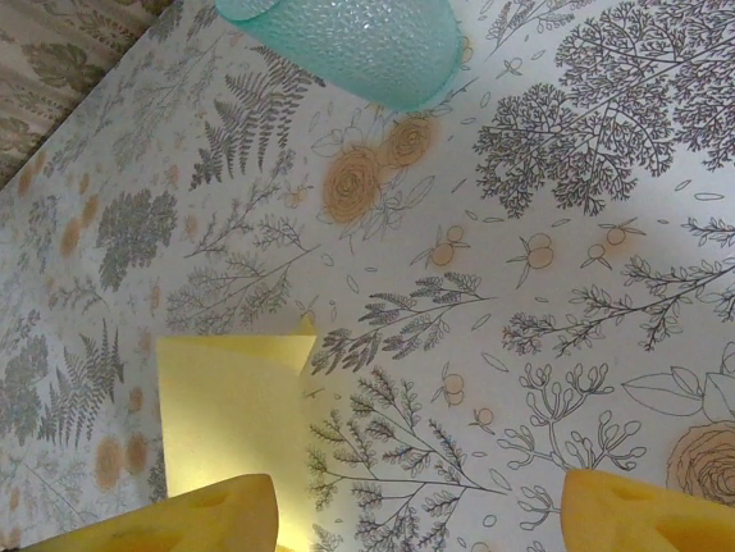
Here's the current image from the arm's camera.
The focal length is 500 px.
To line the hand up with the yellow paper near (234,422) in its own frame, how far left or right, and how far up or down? left by 9.2 cm / down by 9.0 cm
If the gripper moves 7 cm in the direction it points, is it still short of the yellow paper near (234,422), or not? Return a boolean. true
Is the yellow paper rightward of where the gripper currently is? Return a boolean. false
